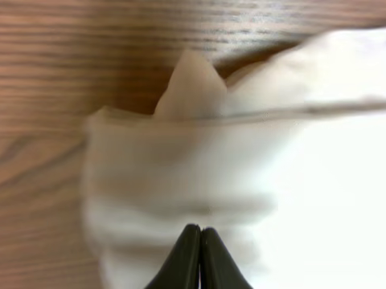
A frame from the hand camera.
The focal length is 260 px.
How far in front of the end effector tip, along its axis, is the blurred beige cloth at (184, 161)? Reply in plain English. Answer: For the fingertips to be even with the blurred beige cloth at (184, 161), the arm must advance 1.7 inches.
